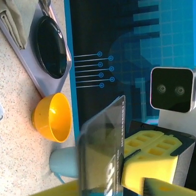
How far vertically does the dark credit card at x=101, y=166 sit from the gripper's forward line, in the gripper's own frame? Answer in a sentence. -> In the wrist camera image, the vertical offset of the dark credit card at x=101, y=166 from the gripper's pointing line is 0.019 m up.
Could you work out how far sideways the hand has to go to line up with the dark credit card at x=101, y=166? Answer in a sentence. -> The side-to-side move that centers the gripper on the dark credit card at x=101, y=166 is 0.007 m to the left.
